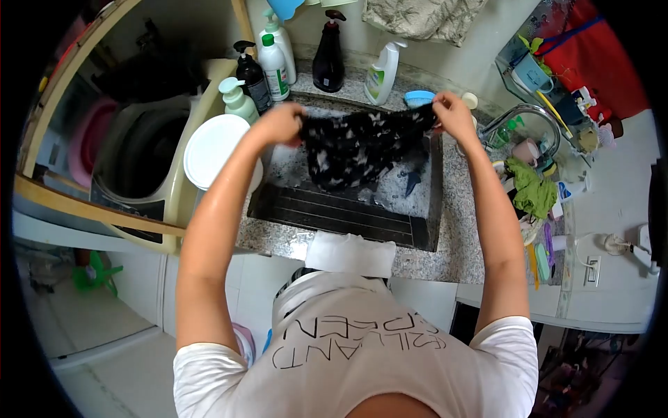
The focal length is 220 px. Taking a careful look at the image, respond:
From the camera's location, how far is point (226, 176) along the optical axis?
0.804 feet

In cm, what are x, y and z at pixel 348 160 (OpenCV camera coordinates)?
(1.9, -11.6, 47.0)

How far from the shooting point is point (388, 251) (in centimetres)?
50.3

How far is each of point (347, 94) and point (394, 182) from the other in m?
0.31

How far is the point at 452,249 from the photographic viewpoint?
0.53m

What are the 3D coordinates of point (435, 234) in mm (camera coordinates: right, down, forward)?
(268, 62, 557)

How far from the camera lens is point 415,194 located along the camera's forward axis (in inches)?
25.13

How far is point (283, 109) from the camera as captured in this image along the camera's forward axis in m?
0.29

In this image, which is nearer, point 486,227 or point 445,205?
point 486,227

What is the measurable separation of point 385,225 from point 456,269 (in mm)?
242

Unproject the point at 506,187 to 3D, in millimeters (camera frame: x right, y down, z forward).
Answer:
(506, -75, 502)

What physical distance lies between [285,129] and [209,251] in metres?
0.19

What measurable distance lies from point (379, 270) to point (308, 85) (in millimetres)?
571

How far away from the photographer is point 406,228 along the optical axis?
590mm

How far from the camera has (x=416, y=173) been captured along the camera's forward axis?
2.131 ft

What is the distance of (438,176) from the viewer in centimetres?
59.0

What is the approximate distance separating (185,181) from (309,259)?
0.34 meters

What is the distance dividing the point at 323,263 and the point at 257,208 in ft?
0.79

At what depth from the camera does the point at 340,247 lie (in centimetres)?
48.8
